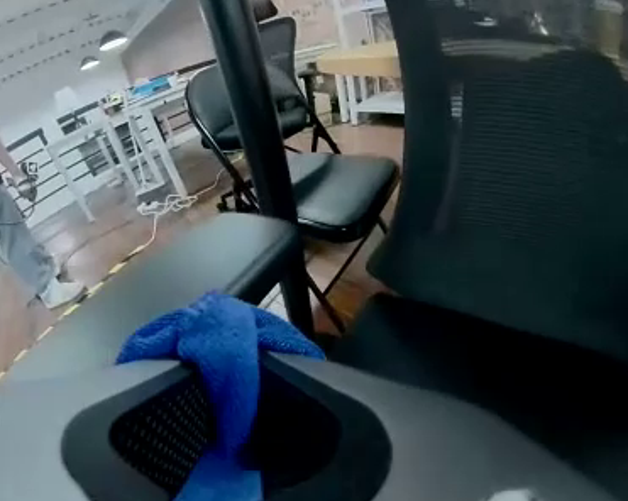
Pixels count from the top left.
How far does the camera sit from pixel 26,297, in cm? Estimated at 95.3 cm.
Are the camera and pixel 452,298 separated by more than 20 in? Nope
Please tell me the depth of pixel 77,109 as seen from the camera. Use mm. 1287 mm or so.
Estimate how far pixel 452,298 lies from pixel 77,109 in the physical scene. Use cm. It's about 255.4 cm.
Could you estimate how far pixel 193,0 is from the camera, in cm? Somewhere near 255.0 cm.
